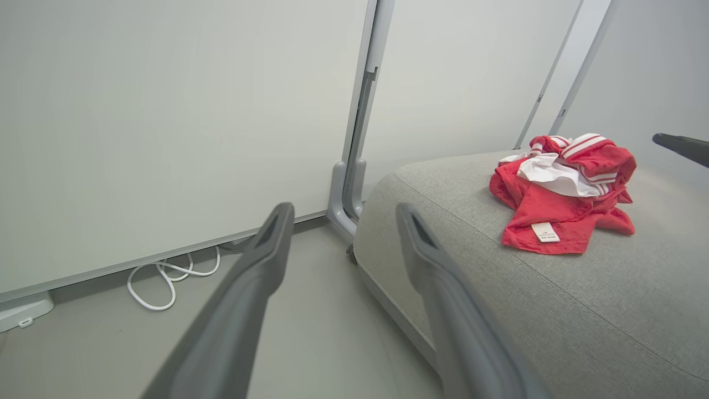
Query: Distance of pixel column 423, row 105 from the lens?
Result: 86.0 cm
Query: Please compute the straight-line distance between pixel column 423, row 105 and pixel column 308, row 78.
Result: 41.7 cm
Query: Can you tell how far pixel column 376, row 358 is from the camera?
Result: 54.0 cm
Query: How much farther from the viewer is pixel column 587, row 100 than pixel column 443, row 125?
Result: 17.9 cm
